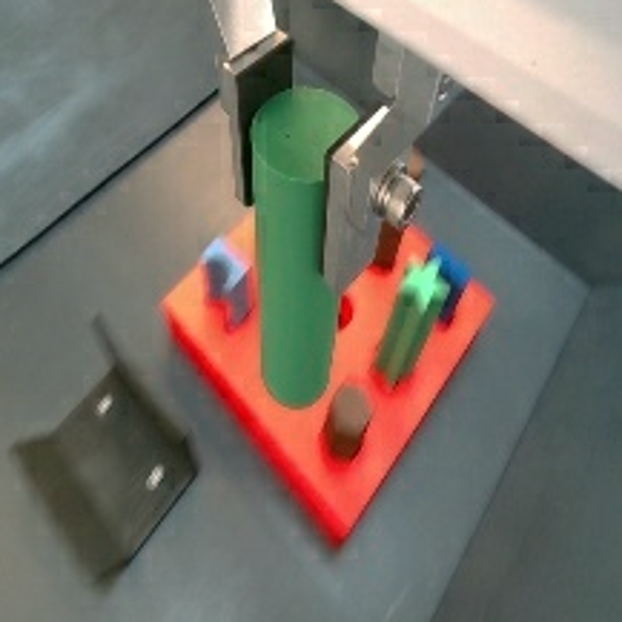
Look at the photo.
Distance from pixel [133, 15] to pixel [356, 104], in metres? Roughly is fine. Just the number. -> 0.31
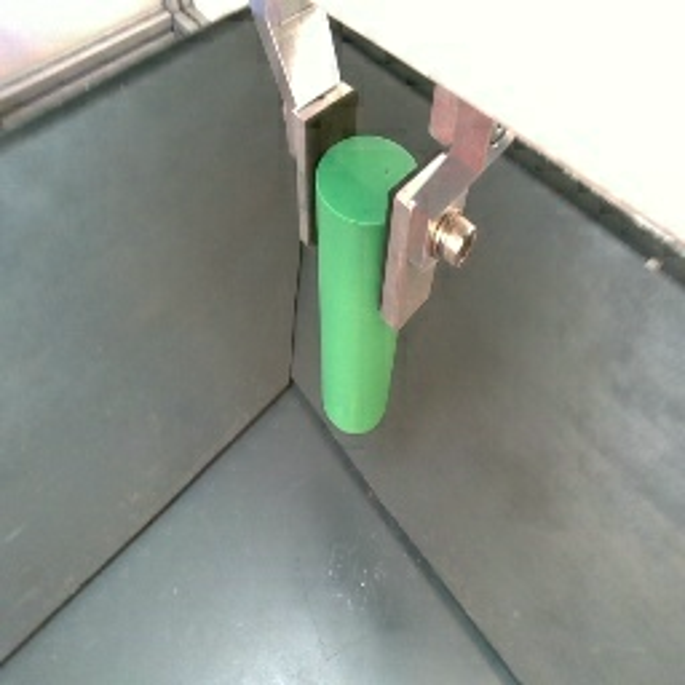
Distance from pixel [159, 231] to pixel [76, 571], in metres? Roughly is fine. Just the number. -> 0.19
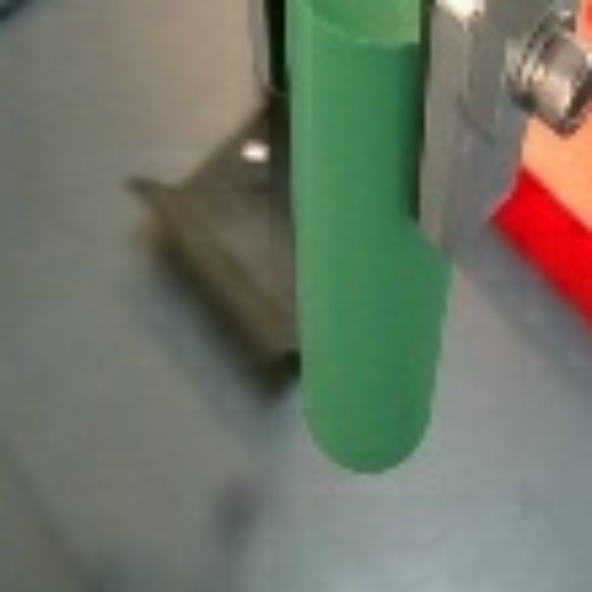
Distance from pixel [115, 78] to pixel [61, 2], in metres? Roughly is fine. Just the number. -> 0.07
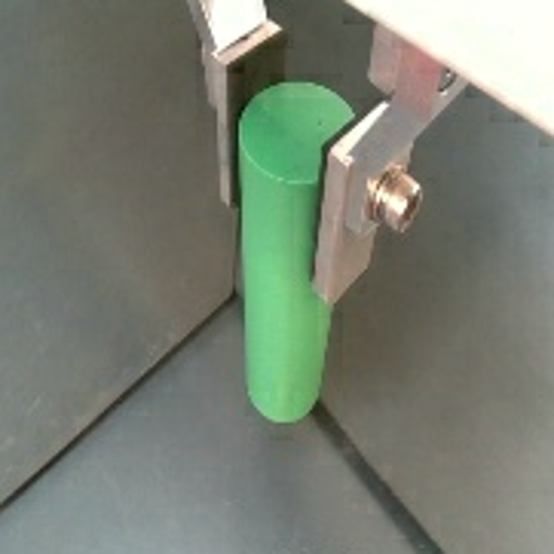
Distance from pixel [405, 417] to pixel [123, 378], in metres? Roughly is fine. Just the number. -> 0.15
